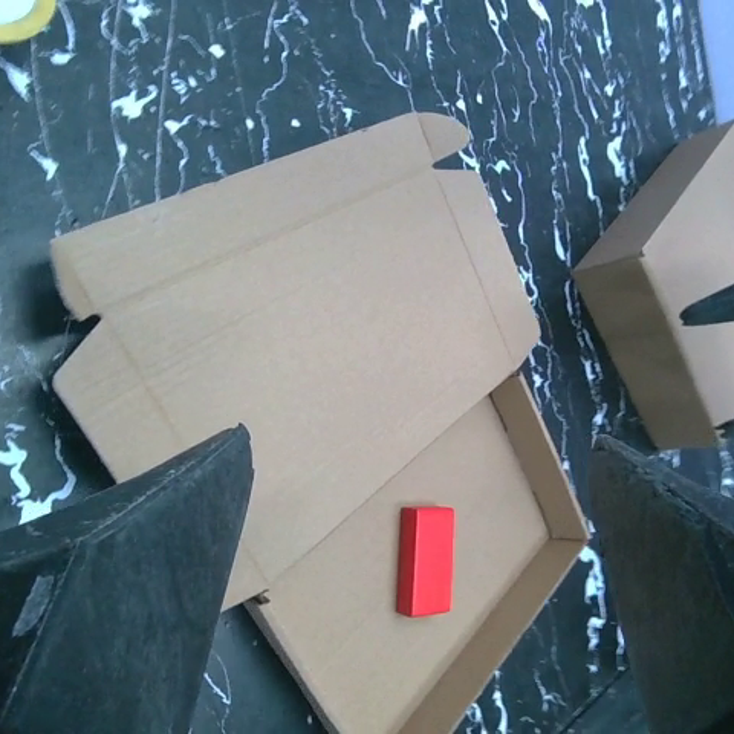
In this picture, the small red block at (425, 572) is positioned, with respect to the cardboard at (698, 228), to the left.
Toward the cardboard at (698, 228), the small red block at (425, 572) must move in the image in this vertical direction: up.
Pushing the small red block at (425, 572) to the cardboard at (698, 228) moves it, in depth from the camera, farther
